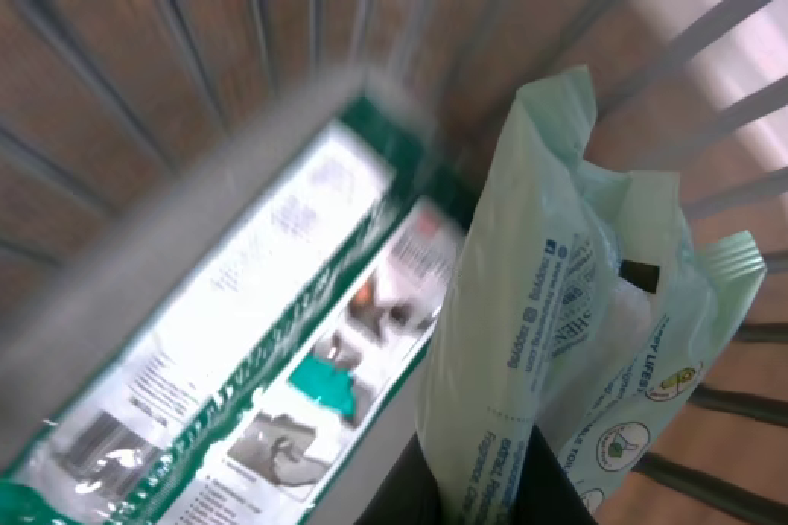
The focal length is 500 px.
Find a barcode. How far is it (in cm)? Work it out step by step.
Pixel: (108, 458)
Edges: (78, 435), (138, 480)
Apparent span = sqrt((138 - 78)^2 + (480 - 435)^2) = 75 px
Real span: about 3.7 cm
Depth = focal length * real span / apparent span = 500 * 3.7 / 75 = 24.7 cm
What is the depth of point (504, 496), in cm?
6.7
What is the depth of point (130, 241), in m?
0.264
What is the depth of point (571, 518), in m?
0.060
